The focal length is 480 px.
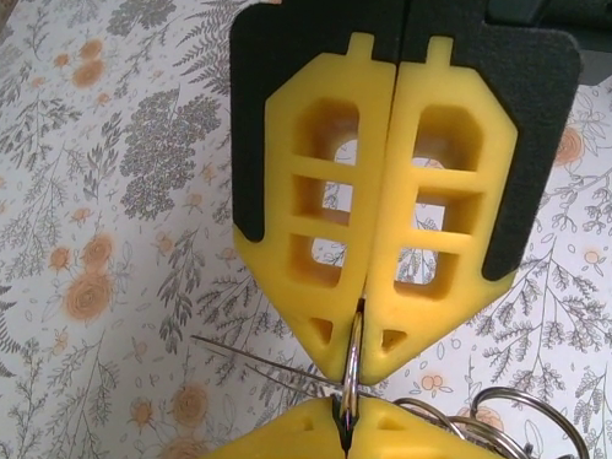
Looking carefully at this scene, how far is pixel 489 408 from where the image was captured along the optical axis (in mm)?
288

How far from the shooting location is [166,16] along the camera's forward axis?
576mm

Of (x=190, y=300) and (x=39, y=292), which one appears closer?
(x=190, y=300)

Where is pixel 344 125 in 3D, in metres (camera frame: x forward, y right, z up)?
(0.093, 0.007, 0.020)

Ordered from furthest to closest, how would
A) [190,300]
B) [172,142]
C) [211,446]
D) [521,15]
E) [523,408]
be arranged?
[172,142], [190,300], [211,446], [523,408], [521,15]

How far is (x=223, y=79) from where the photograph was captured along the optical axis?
49.7 cm

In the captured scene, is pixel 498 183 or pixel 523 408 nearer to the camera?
pixel 498 183

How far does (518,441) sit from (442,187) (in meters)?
0.257

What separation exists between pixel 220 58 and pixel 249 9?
0.465 m

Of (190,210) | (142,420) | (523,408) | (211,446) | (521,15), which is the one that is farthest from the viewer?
(190,210)

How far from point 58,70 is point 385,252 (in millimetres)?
613

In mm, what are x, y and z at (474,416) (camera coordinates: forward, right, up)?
(270, 99, -110)

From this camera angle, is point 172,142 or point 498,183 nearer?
point 498,183

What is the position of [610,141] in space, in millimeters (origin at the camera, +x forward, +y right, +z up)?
(348, 230, 67)

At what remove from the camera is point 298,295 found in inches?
3.64

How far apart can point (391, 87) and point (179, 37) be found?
532 mm

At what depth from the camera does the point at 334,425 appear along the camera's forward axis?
7.8cm

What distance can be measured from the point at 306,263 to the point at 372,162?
28 millimetres

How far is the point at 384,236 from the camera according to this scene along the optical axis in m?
0.085

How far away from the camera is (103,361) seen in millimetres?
380

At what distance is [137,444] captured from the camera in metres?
0.340

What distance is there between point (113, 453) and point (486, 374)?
26.7cm

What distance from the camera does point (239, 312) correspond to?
1.205 feet
